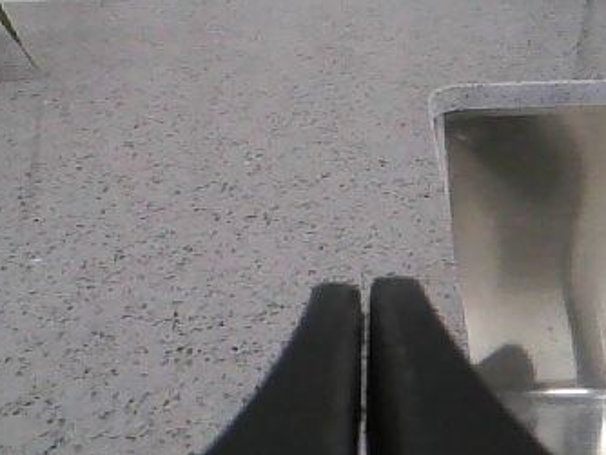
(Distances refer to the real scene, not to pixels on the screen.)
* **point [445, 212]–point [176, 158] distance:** 12.8 cm
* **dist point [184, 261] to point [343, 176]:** 8.4 cm
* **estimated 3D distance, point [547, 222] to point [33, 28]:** 34.1 cm
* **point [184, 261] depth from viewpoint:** 33.4 cm
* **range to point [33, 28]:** 57.3 cm
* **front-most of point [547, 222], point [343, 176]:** Point [343, 176]
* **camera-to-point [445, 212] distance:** 35.1 cm
